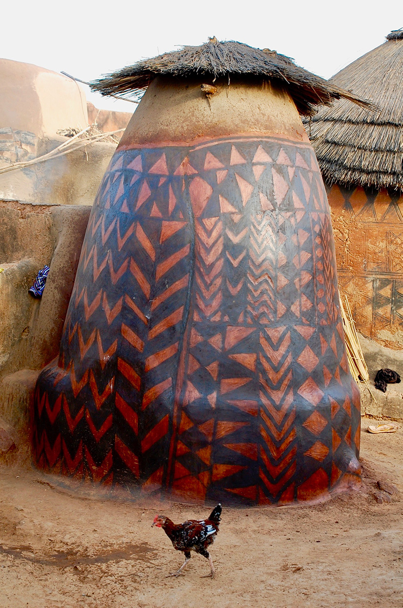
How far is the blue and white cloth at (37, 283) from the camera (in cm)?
468.8
